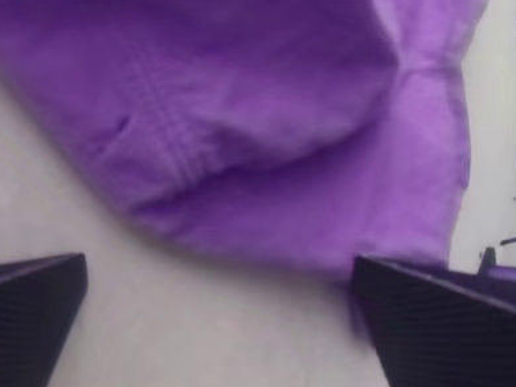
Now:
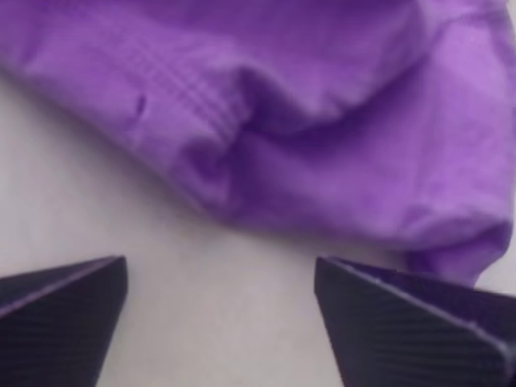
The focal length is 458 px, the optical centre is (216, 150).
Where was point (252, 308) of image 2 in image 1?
[202, 325]
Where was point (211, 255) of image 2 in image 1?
[171, 274]
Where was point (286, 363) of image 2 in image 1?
[228, 377]
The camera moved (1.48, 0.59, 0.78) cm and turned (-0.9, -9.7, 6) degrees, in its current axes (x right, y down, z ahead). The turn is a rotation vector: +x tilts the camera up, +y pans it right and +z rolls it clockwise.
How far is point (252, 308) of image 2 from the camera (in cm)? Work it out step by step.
Match in image 1: (202, 325)
Lens distortion: too large to triangulate
Estimated depth ≈ 13.5 cm
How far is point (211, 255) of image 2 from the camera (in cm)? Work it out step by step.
Match in image 1: (171, 274)
Lens distortion: small
Corrected for the turn = (171, 274) rotated by (0.9, 9.7, -6) degrees = (261, 266)
Shift in x = 261 - 211 = 50 px
Pixels from centre = 261 - 216 = 45 px
Depth = (focal length × move right - pixels from centre × move ahead) / shift = (458 × 1.48 - 45 × 0.78) / 50 = (677.84 - 35.1) / 50 = 642.74 / 50 = 12.9 cm
